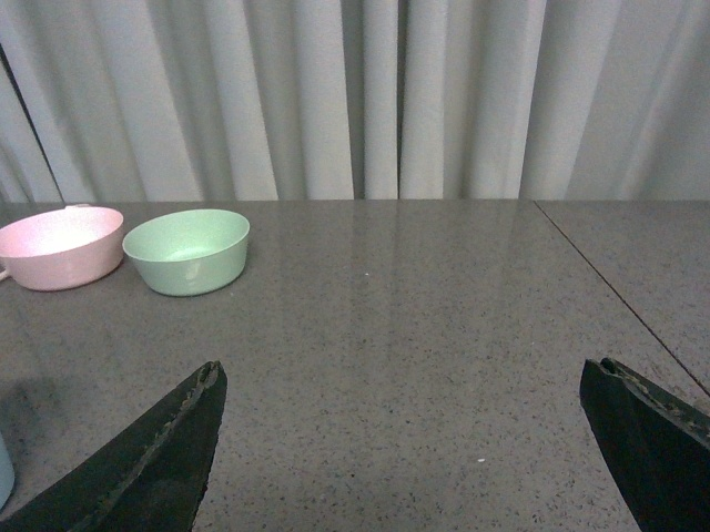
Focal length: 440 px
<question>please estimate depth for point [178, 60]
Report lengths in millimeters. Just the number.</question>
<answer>575</answer>
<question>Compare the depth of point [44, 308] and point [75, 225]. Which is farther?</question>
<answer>point [75, 225]</answer>
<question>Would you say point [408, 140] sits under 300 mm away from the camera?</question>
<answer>No.</answer>
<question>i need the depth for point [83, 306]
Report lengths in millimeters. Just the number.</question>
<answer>407</answer>
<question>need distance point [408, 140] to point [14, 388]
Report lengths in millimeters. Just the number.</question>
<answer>505</answer>
